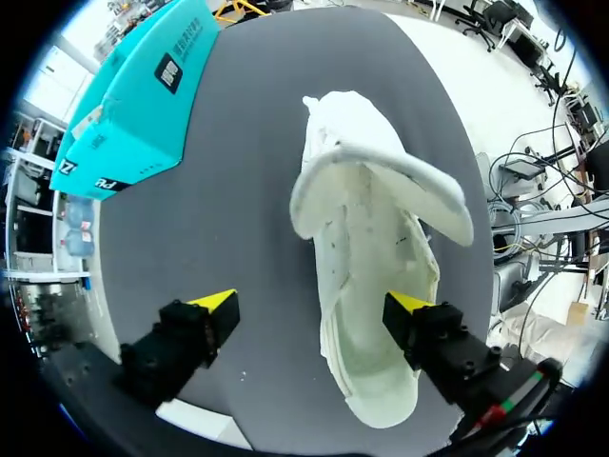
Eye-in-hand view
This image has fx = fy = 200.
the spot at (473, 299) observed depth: 0.179 m
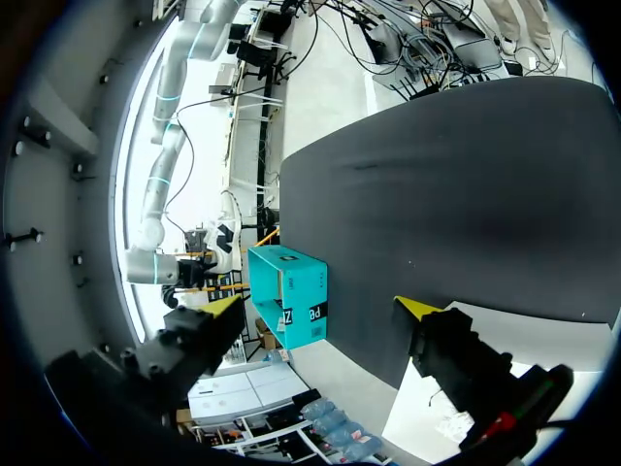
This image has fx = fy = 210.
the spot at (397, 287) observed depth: 0.415 m
